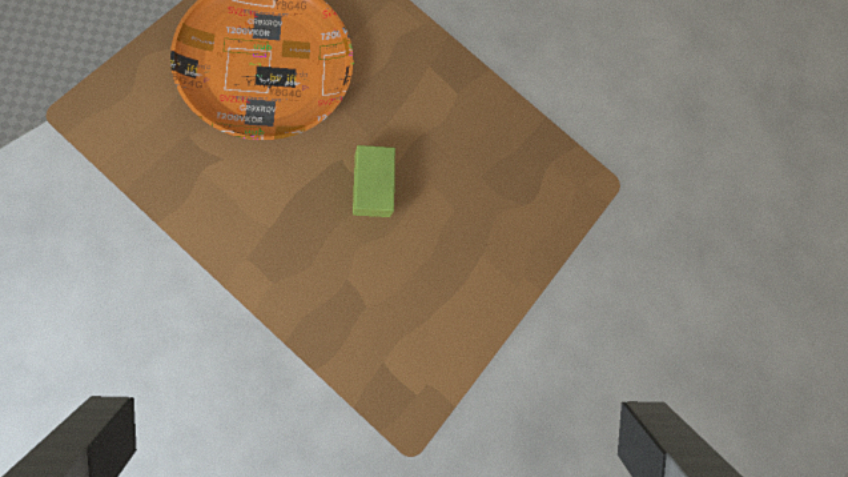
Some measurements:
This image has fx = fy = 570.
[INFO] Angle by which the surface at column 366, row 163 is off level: 0°
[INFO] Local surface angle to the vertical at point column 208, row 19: 61°
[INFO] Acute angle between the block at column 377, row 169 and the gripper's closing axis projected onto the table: 89°
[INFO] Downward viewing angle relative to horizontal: 74°
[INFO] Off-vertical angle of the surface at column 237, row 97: 90°
